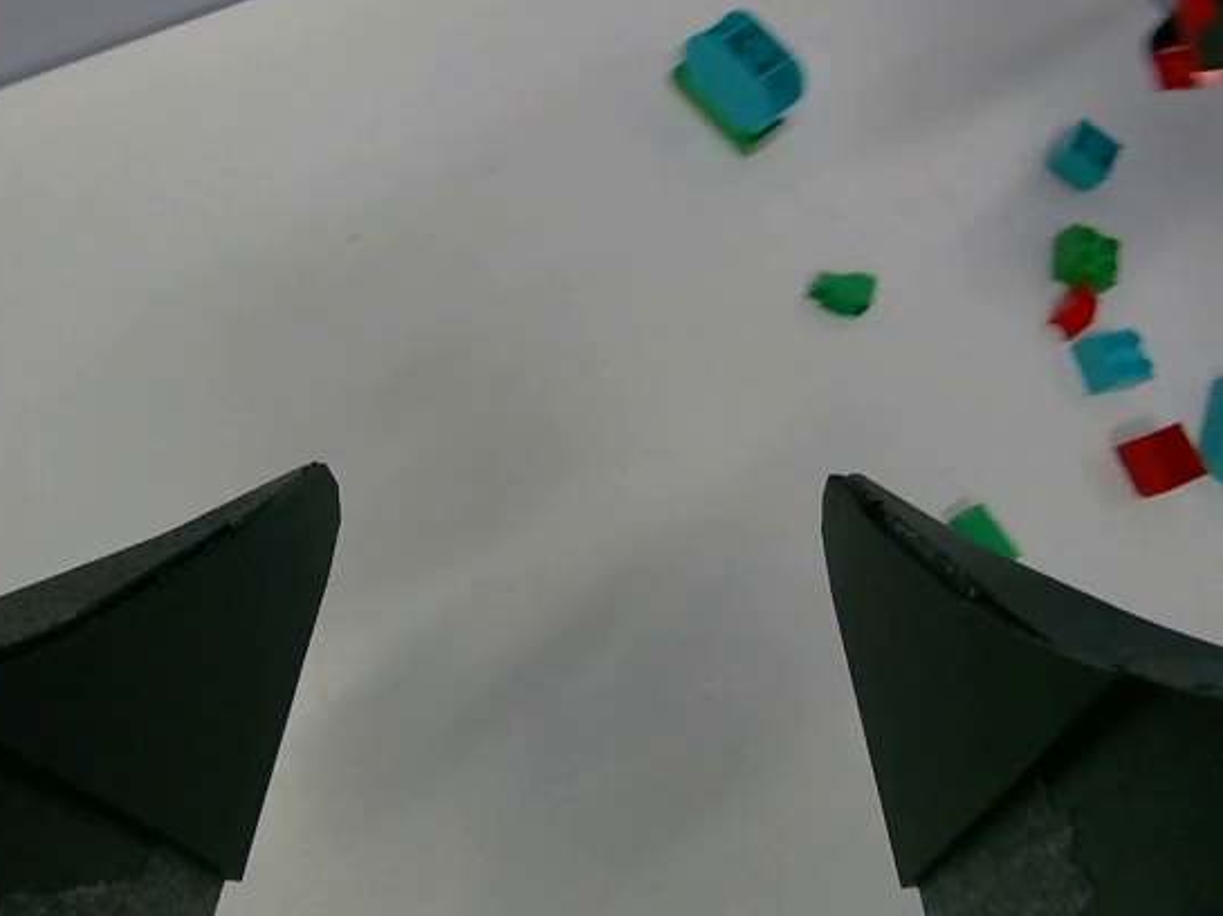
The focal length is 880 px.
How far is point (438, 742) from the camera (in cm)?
35.4
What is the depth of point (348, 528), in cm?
37.4
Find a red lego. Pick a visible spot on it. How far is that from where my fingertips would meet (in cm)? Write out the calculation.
Where the fingertips would meet: at (576, 487), depth ≈ 14.9 cm
Red lego: at (1161, 461), depth ≈ 47.5 cm
Ahead = object depth - fingertip depth = 47.5 - 14.9 = 32.6 cm
Right of the fingertips ≈ 30.6 cm
Down from the fingertips ≈ 2.5 cm
Distance = √(ahead² + right² + down²) = √(32.6² + 30.6² + 2.5²) = 44.8 cm
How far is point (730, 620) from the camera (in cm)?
40.3
